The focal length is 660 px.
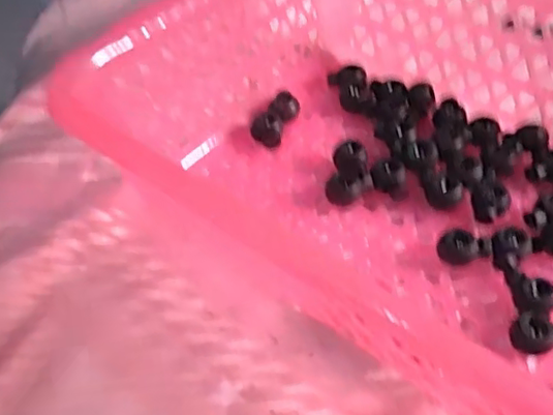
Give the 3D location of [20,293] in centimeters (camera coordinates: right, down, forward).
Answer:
(-11.1, 3.7, 28.4)

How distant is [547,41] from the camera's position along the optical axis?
32.4cm

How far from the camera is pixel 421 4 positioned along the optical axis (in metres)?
0.36

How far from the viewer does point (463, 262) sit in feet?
0.96

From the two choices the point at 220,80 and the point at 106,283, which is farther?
the point at 220,80

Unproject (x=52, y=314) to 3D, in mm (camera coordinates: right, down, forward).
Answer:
(-96, 45, 282)

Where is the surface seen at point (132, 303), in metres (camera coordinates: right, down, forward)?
(-0.063, 0.041, 0.287)

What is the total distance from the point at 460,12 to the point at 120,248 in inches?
8.42

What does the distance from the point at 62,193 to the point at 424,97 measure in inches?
7.75

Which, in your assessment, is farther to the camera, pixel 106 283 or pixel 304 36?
pixel 304 36

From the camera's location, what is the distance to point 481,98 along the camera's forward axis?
356mm

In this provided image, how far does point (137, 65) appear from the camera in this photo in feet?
0.99

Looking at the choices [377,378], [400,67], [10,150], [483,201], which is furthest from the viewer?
[400,67]

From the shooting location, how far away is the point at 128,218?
12.34 inches

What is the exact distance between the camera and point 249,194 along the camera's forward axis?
12.94 inches

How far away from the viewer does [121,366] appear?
26.9 cm

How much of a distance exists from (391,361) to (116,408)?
113 mm

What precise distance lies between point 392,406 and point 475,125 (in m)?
0.16

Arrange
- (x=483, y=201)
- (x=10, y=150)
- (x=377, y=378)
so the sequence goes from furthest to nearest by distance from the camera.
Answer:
1. (x=10, y=150)
2. (x=483, y=201)
3. (x=377, y=378)

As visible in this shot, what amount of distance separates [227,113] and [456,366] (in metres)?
0.17

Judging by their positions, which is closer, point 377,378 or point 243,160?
point 377,378

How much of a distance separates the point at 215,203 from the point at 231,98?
6.1cm

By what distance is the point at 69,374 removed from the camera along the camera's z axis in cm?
26.5
